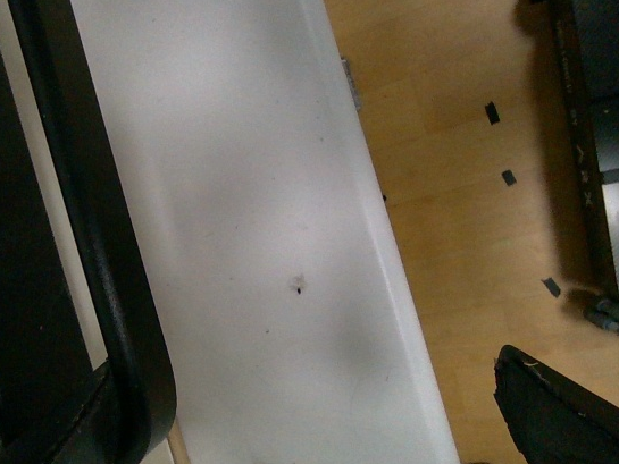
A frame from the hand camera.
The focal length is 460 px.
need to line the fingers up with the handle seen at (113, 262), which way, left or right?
left
